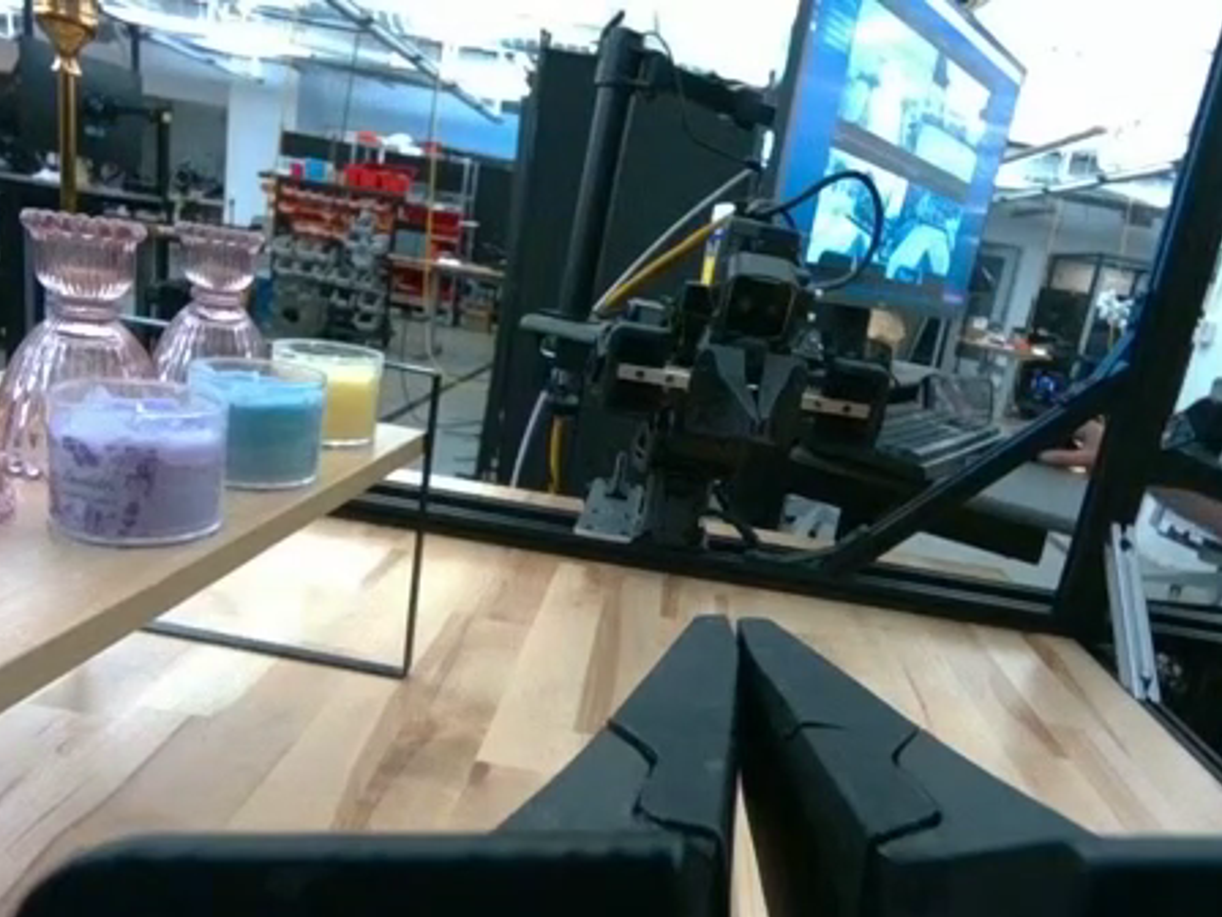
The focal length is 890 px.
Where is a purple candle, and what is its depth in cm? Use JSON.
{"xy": [137, 432], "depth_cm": 27.6}
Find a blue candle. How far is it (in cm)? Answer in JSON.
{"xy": [271, 391], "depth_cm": 36.0}
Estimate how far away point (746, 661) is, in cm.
9.2
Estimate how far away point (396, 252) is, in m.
3.98
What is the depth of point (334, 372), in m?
0.43
